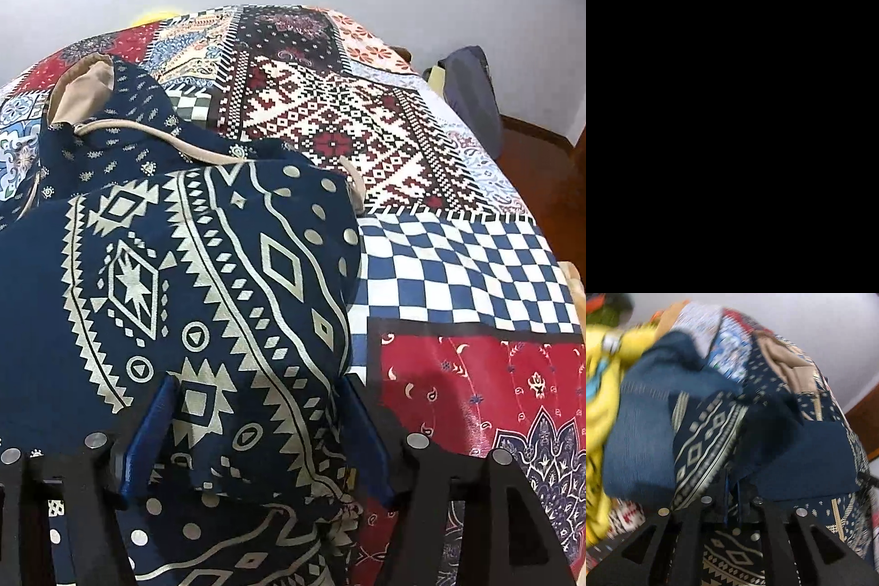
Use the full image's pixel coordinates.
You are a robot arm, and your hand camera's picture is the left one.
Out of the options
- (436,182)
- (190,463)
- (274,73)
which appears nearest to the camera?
(190,463)

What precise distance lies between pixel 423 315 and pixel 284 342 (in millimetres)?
70

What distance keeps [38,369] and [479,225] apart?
0.923ft

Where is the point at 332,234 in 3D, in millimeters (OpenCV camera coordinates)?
(18, -26, 137)

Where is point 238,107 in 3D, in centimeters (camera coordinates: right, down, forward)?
(-4.4, -16.9, 24.1)

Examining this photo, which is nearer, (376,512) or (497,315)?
(376,512)

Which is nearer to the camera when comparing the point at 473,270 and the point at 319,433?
the point at 319,433

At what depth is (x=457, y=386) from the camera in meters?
0.119

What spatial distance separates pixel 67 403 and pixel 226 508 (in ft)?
0.272

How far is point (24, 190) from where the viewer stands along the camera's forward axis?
0.219m

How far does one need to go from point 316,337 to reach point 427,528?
7.6 centimetres

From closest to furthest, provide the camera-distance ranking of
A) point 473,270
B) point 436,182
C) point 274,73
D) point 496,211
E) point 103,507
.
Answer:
1. point 103,507
2. point 473,270
3. point 496,211
4. point 436,182
5. point 274,73

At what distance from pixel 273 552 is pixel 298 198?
5.92 inches

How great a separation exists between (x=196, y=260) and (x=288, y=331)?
0.152 feet

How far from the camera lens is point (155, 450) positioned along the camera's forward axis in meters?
0.079

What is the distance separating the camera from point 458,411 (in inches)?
4.47

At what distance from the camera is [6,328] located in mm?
105

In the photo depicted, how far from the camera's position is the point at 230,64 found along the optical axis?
0.796ft

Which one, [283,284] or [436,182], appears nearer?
[283,284]

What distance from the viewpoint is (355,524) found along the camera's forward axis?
97mm

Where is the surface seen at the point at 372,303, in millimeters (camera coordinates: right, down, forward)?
(37, 5, 139)

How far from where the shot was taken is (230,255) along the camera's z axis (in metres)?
0.120

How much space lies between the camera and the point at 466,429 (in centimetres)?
10.9
